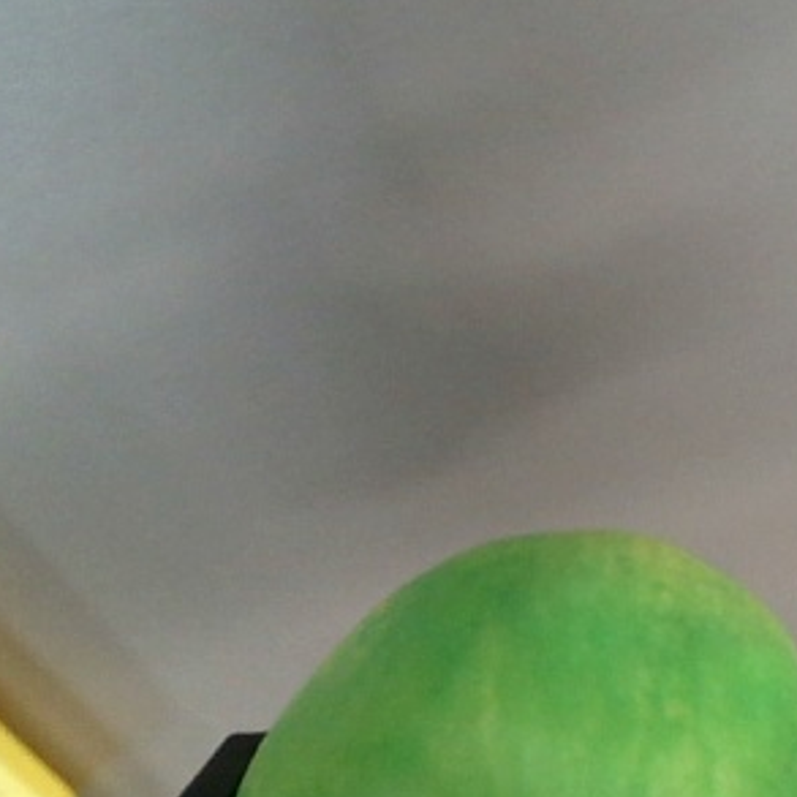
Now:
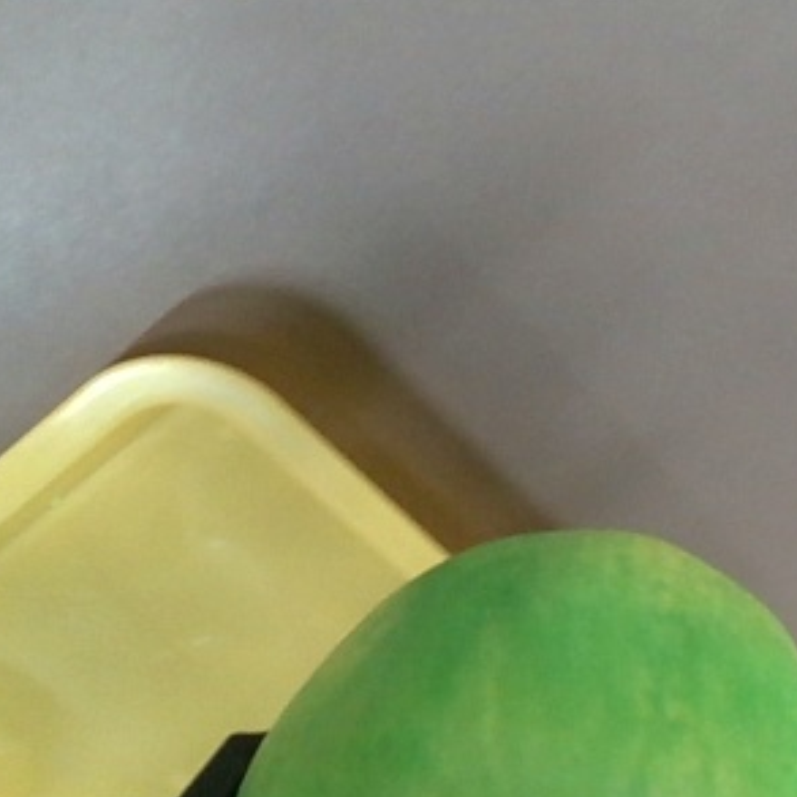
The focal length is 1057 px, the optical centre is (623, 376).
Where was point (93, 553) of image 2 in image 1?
out of view
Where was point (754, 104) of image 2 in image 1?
[171, 391]
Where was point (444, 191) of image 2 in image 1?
out of view
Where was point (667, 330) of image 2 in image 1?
[102, 517]
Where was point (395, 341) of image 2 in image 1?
out of view
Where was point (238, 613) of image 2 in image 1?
out of view
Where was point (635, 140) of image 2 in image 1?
[76, 389]
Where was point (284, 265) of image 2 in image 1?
out of view
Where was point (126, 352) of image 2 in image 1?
out of view
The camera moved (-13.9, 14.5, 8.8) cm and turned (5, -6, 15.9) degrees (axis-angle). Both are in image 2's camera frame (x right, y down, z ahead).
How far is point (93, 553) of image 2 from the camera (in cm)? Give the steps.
Same point in image 1: out of view, so can't triangulate
Depth ≈ 33.0 cm
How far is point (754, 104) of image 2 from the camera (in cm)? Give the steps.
Same point in image 1: (171, 391)
Lens distortion: small
With the camera's turn undone = (171, 391) rotated by (-5, 6, -15.9) degrees = (325, 585)
Shift in y = 585 − 104 = 481 px
Pixels from centre = 585 − 376 = 209 px
Depth = (focal length × move down − pixels from centre × move ahead) ÷ shift = (1057 × 14.5 − 209 × 8.8) ÷ 481 = (15326.5 − 1839.2) ÷ 481 = 13487.3 ÷ 481 = 28.0 cm
